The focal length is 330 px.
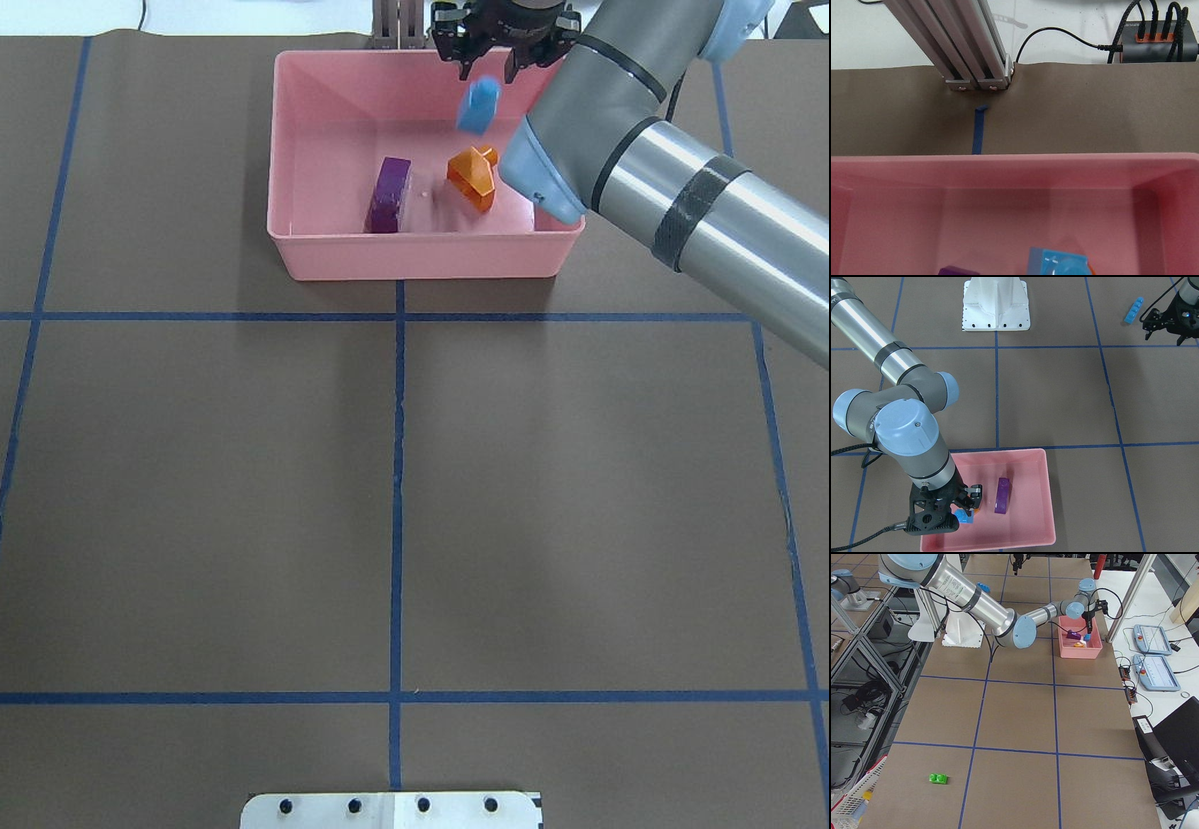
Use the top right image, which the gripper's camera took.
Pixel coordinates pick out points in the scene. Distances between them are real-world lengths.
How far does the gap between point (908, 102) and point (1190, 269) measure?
1.013 ft

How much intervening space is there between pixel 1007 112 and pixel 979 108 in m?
0.030

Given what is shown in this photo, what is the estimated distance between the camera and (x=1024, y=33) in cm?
49.1

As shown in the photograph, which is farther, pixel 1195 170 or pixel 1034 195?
pixel 1034 195

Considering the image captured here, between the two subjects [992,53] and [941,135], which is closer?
[992,53]

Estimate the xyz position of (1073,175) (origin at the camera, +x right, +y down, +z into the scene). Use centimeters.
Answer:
(4.7, 3.0, 26.2)

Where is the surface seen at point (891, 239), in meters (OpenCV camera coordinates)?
(-0.120, 0.099, 0.327)

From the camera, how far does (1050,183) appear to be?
29.8cm

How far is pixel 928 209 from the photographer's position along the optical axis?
32.9cm

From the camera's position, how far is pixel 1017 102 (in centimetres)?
34.5

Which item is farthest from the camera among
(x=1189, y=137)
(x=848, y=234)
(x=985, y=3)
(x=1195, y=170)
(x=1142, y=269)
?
(x=848, y=234)

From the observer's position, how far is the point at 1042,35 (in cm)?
48.3

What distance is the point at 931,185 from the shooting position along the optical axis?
32.8 centimetres

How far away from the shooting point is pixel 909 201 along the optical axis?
0.334 meters

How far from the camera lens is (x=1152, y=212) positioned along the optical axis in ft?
0.964

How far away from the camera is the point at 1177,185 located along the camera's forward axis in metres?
0.248

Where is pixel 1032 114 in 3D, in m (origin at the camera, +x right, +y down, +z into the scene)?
(0.018, -0.024, 0.340)

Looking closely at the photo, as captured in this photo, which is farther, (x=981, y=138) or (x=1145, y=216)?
(x=981, y=138)

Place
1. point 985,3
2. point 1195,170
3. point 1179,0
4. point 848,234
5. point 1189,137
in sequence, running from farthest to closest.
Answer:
point 1179,0
point 848,234
point 1189,137
point 985,3
point 1195,170

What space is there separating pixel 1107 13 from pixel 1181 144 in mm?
258

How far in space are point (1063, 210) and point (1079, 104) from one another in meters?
0.108

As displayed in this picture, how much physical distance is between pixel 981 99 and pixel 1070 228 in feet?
0.523
